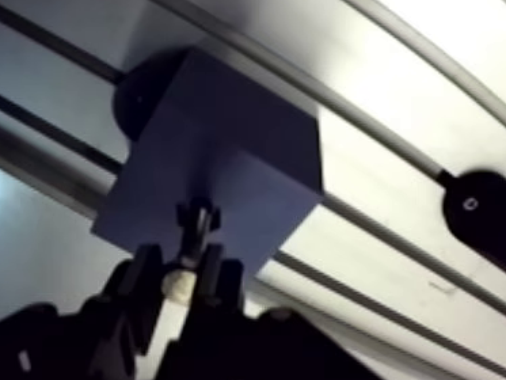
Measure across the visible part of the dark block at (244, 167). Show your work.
Physical size ~ 7.6 cm
Opposite edges: (135, 144), (322, 184)
Apparent size = sqrt((322 - 135)**2 + (184 - 144)**2) = 191 px
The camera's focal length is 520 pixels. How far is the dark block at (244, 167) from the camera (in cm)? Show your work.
Distance = focal length * physical size / apparent size = 520 * 7.6 / 191 = 20.7 cm
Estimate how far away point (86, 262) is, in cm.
31.0
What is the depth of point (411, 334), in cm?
35.4
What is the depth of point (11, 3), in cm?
22.6
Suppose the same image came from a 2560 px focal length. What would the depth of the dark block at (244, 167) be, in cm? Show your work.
Distance = focal length * physical size / apparent size = 2560 * 7.6 / 191 = 101.9 cm
